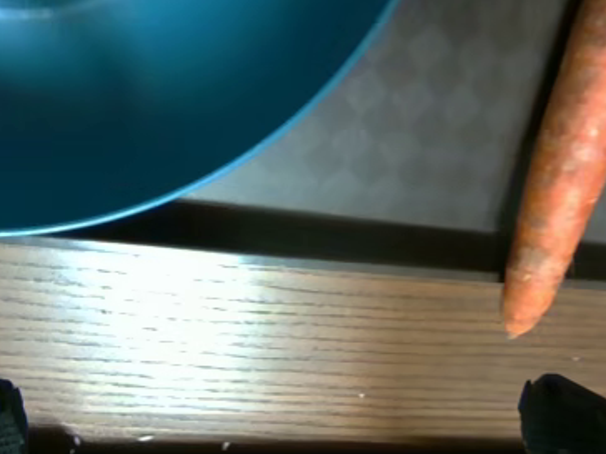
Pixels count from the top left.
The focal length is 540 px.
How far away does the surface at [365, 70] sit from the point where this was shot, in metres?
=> 0.179 metres
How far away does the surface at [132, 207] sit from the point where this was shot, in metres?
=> 0.127 metres
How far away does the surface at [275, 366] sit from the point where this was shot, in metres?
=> 0.235 metres
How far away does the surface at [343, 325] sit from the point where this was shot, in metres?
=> 0.231 metres
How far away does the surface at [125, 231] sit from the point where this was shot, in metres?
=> 0.177 metres
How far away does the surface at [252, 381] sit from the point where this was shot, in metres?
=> 0.236 metres
